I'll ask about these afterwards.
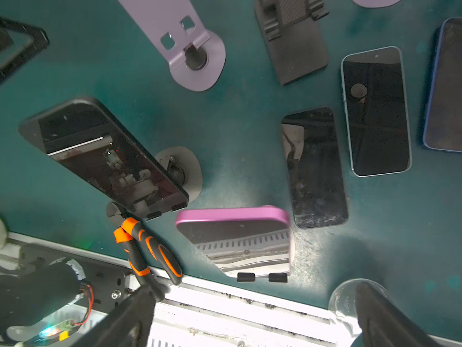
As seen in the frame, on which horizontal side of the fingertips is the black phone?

Left

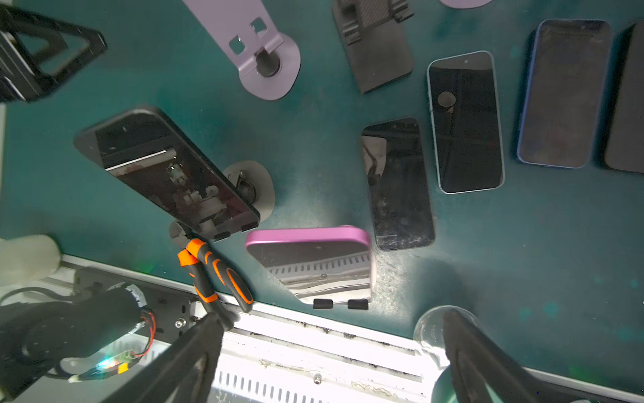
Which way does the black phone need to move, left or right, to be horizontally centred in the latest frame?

Right

